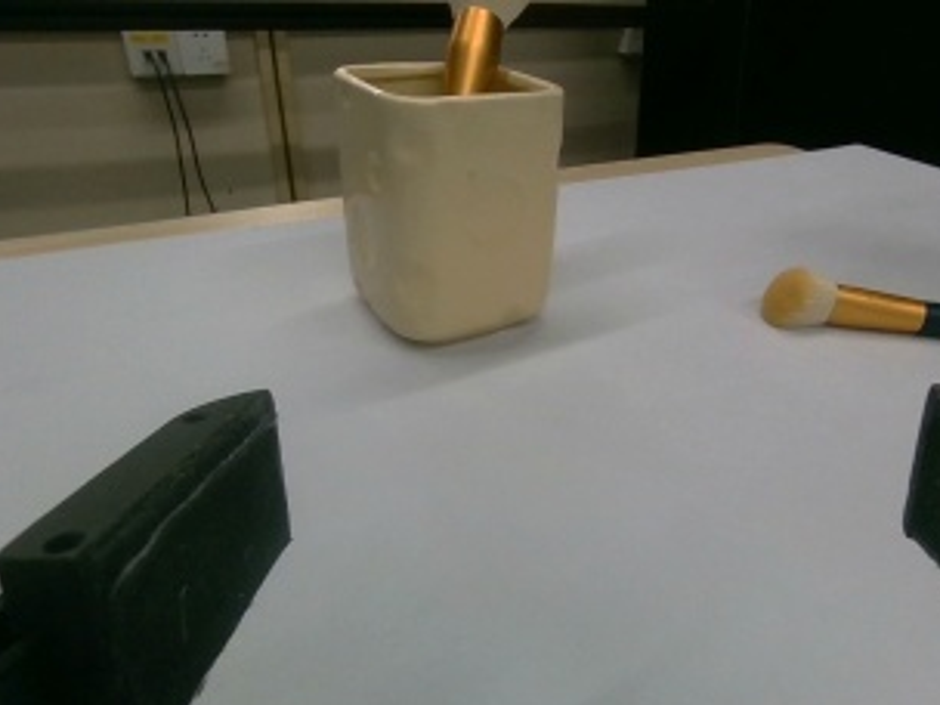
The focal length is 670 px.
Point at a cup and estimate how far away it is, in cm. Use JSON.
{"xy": [452, 202], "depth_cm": 27.1}
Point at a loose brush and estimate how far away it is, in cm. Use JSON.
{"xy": [929, 320], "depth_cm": 33.5}
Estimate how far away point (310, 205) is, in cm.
52.5
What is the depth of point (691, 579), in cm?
20.3
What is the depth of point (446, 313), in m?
0.297
